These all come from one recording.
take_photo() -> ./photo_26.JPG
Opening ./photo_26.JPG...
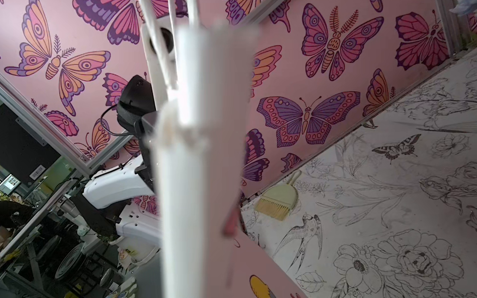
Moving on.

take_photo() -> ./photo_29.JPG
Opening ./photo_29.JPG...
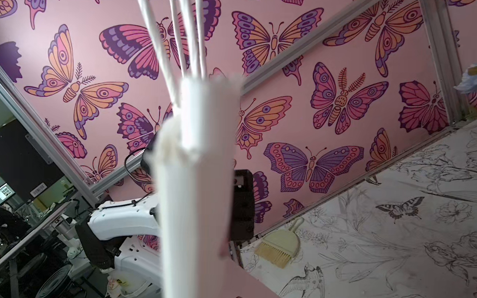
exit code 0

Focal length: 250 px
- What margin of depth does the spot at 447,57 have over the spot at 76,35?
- 16.7 cm
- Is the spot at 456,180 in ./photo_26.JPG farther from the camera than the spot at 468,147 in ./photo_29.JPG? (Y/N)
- N
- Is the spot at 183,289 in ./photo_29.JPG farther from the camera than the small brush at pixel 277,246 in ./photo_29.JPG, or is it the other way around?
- the small brush at pixel 277,246 in ./photo_29.JPG
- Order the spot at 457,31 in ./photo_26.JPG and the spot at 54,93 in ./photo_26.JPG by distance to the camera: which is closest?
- the spot at 54,93 in ./photo_26.JPG
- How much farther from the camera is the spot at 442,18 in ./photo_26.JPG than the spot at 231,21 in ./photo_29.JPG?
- 10.6 cm
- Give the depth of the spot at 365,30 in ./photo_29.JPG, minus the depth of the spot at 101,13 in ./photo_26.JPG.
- 14.0 cm
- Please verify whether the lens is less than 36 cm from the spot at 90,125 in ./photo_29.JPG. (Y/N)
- N
